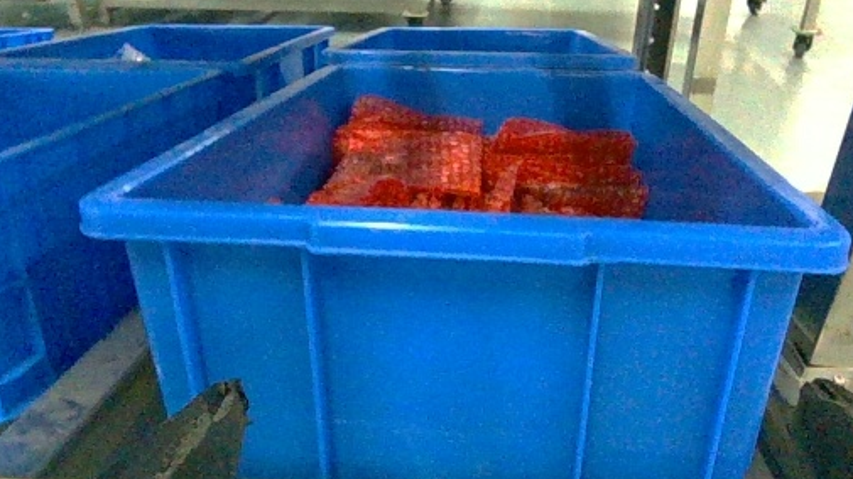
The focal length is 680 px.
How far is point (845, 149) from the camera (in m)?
0.412
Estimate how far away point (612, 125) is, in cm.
73.7
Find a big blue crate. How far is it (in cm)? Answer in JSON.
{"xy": [419, 351], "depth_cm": 32.8}
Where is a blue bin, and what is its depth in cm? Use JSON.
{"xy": [7, 292], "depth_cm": 41.5}
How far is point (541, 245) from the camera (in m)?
0.290
